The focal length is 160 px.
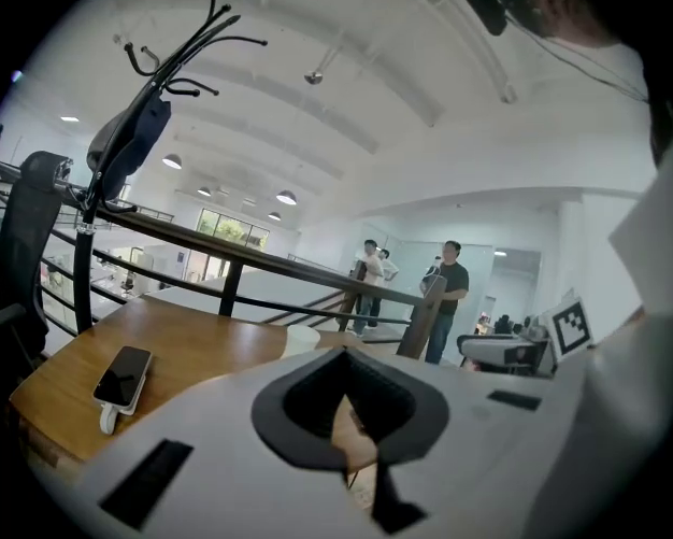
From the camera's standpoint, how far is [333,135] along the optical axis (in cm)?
284.7

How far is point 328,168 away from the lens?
12.759 ft

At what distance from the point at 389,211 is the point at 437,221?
5.925 ft

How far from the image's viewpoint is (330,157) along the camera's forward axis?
3.555 m

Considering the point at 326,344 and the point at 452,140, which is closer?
the point at 326,344

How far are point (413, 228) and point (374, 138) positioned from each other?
93.29 inches

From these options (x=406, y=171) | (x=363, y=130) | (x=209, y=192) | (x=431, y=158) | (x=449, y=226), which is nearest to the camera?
(x=431, y=158)

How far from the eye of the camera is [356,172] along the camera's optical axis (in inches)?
138.11

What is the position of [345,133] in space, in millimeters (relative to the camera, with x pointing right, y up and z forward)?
(175, 2760, 2711)

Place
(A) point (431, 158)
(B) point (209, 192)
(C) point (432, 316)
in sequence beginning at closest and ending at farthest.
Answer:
(C) point (432, 316) → (A) point (431, 158) → (B) point (209, 192)

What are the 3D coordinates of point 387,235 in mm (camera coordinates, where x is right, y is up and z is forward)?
(1404, 948, 4274)

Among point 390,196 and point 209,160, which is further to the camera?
point 209,160

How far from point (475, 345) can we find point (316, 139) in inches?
167.01

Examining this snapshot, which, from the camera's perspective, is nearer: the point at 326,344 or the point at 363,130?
the point at 326,344

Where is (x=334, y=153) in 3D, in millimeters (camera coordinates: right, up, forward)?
(-48, 2787, 3381)

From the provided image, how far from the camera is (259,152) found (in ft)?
11.928

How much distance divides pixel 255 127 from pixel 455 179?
4.237 metres

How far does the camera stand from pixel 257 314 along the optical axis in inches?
77.38

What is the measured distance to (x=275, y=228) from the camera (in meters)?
5.781

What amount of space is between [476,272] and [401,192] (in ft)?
7.250

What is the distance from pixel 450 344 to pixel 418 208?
8.826 ft

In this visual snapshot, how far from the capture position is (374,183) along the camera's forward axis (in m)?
2.749

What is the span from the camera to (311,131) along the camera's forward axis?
2855mm
